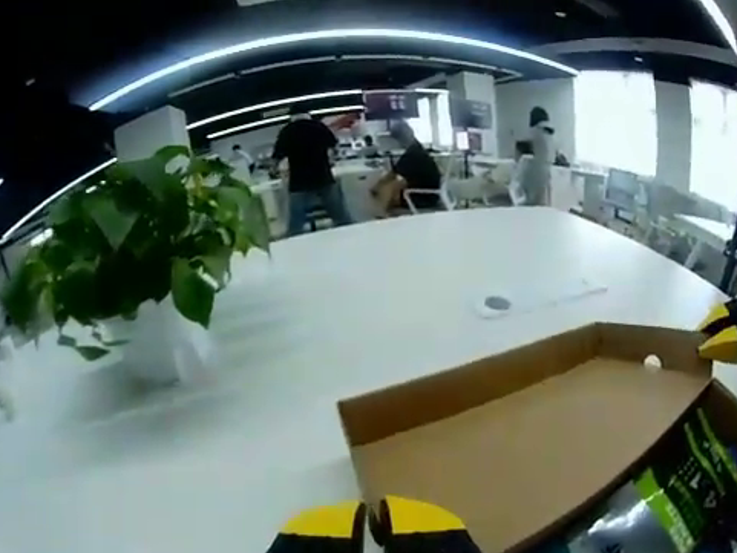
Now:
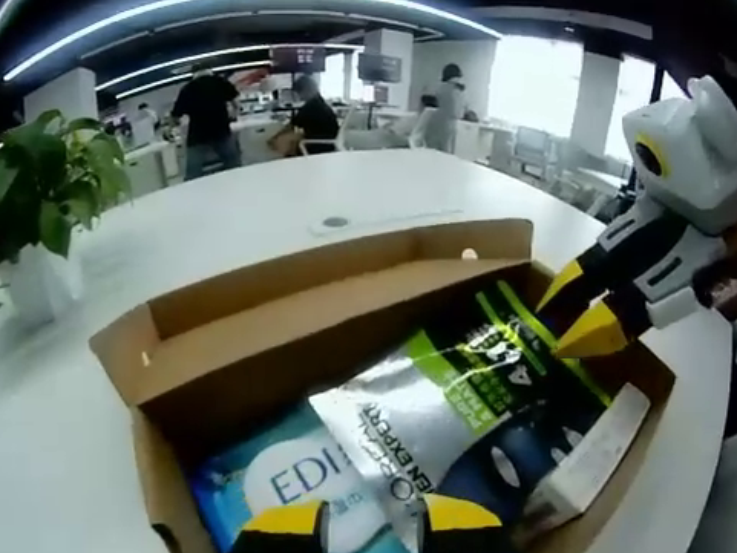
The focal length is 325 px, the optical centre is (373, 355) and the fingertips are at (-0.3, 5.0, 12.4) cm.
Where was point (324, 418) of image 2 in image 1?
out of view
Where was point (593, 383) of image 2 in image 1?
out of view
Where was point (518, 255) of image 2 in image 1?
[697, 366]
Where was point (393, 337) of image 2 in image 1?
[628, 478]
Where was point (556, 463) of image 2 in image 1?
out of view
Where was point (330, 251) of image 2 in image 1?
[522, 355]
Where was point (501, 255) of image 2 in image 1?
[682, 366]
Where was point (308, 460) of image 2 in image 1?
out of view
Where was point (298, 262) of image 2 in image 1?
[493, 368]
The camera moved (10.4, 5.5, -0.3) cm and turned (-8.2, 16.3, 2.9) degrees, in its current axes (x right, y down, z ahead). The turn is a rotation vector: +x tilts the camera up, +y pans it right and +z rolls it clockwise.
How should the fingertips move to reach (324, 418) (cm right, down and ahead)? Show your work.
Same point in image 1: out of view, so can't triangulate
Depth ~ 17.2 cm
Right of the camera = (x - centre x) * depth / focal length = (324 - 373) * 17.2 / 325 = -2.6 cm
Down from the camera = (y - centre y) * depth / focal length = (418 - 355) * 17.2 / 325 = 3.3 cm
Offset = (right, down, depth) - fingertips = (-2.6, 3.3, 17.2) - (-0.3, 5.0, 12.4) = (-2.3, -1.7, 4.8) cm
Between the fingers? no
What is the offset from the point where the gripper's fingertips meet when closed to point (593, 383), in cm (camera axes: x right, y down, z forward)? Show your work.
Same point in image 1: out of view, so can't triangulate
Depth ~ 18.1 cm
Right of the camera ~ 14.8 cm
Down from the camera ~ 1.9 cm
Offset = (right, down, depth) - fingertips = (14.8, 1.9, 18.1) - (-0.3, 5.0, 12.4) = (15.1, -3.1, 5.7) cm
Between the fingers? no
